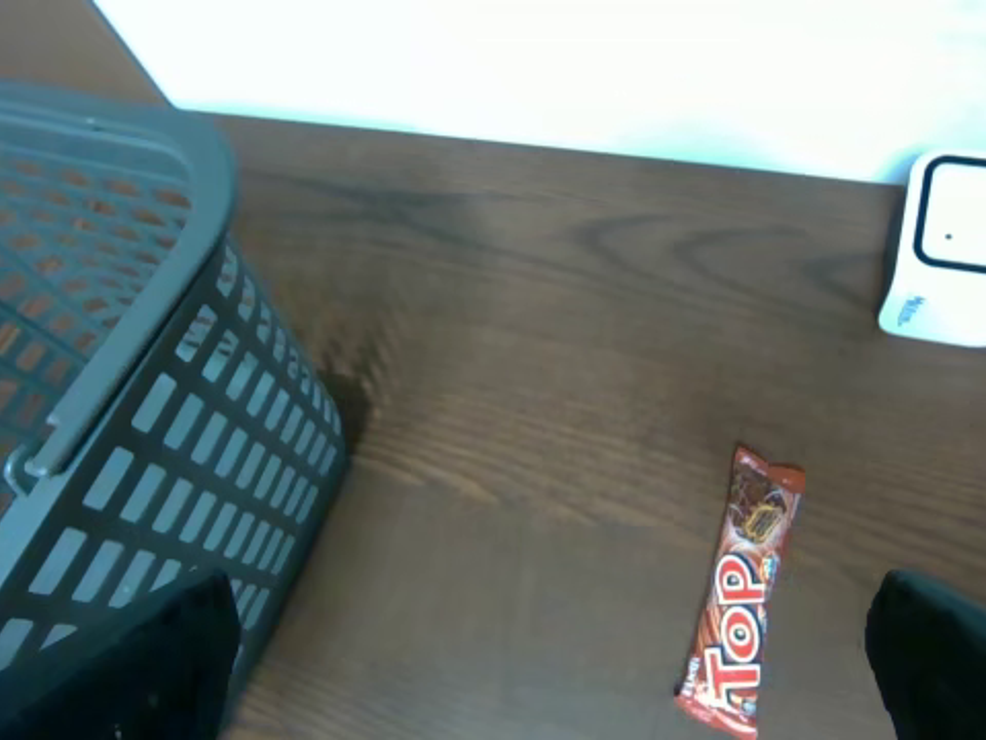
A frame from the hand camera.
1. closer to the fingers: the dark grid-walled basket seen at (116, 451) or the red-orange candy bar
The dark grid-walled basket.
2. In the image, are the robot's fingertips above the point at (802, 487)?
No.
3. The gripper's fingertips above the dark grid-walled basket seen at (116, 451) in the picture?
No.
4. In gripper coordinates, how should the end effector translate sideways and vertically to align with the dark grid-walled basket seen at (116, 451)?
Left: 180 mm; down: 80 mm.
